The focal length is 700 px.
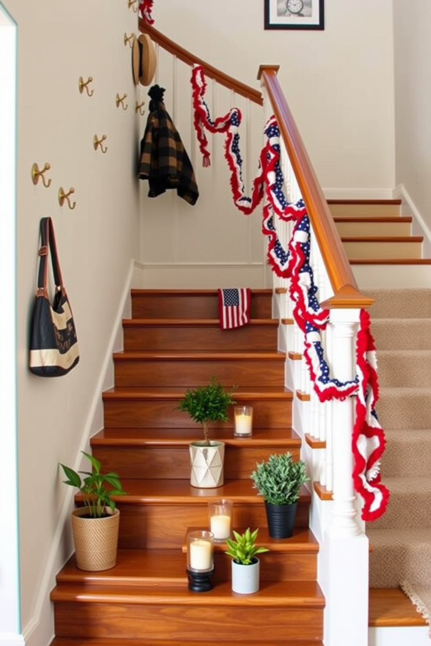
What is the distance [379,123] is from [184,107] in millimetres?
1423

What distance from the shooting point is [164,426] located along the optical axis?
3.09 metres

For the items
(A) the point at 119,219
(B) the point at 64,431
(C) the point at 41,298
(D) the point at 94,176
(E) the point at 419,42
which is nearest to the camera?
(C) the point at 41,298

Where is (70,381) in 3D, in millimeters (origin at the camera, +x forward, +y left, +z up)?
(2617, 541, -219)

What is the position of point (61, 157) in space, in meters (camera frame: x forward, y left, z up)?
(2.51, 0.55, 0.59)

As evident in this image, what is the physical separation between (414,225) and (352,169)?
2.80ft

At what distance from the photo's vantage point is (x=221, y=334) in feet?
11.6

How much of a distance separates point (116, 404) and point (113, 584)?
3.03ft

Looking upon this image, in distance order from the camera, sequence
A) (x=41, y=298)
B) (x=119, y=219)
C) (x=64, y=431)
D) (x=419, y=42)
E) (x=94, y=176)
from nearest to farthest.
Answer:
(x=41, y=298)
(x=64, y=431)
(x=94, y=176)
(x=119, y=219)
(x=419, y=42)

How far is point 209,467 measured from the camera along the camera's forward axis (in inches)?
107

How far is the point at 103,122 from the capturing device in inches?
125

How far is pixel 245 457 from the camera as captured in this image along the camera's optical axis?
113 inches

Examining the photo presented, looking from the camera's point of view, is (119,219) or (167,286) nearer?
(119,219)

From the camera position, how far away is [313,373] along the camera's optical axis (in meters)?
2.31

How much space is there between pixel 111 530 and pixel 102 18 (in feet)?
7.24

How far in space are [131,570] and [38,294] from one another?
1.00m

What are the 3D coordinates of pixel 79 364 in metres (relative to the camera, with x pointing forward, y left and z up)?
(2.77, 0.53, -0.16)

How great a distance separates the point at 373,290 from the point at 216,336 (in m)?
0.86

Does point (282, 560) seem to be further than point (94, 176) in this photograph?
No

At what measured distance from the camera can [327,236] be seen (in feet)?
7.77

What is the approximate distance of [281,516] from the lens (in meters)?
2.47

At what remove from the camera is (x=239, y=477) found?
2.88 meters

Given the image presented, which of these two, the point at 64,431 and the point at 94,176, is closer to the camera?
the point at 64,431
